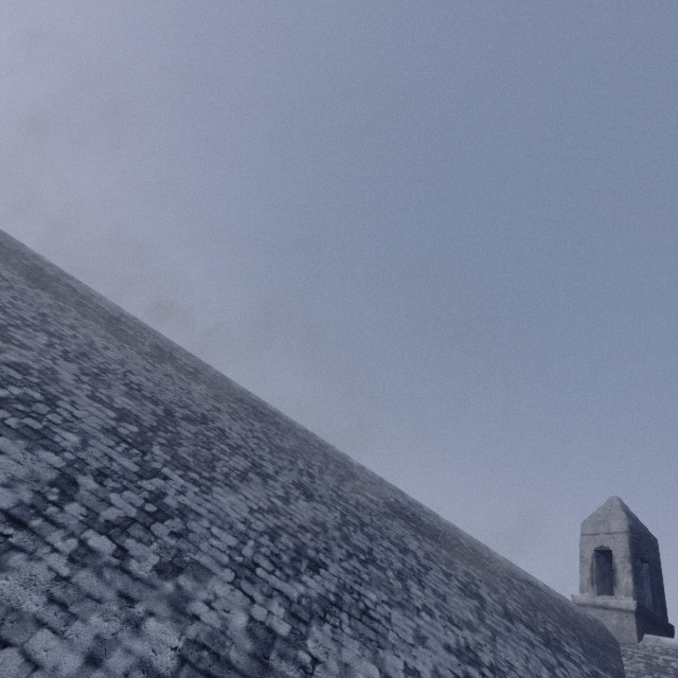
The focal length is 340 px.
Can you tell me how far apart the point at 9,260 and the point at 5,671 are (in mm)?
9932

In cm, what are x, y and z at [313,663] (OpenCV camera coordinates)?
(-29, 365, 381)

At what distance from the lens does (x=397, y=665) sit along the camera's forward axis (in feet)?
14.5

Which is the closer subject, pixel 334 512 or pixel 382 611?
pixel 382 611

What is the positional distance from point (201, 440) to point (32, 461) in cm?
267

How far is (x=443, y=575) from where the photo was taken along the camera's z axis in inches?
275

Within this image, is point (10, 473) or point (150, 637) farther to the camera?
point (10, 473)

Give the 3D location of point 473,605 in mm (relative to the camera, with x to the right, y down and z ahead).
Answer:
(2610, 5188, 6602)

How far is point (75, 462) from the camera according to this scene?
4.34 meters

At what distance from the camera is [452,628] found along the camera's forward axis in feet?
18.6

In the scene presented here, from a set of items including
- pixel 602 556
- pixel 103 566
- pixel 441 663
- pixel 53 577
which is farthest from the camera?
pixel 602 556

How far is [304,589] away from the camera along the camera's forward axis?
4.62 metres

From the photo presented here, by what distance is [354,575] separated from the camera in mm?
5414

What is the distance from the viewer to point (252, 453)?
7.04m

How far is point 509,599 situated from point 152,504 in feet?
26.3

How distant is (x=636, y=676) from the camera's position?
7.43 m

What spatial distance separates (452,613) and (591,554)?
8236mm

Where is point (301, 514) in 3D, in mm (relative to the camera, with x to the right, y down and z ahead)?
(-676, 3154, 6098)

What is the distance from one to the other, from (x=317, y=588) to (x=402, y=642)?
143 cm

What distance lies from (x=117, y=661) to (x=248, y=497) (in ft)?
9.30

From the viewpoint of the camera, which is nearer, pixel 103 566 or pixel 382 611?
pixel 103 566

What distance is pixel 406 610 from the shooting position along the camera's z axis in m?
5.39

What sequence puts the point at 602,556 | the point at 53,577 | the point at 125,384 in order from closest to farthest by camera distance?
the point at 53,577 → the point at 125,384 → the point at 602,556
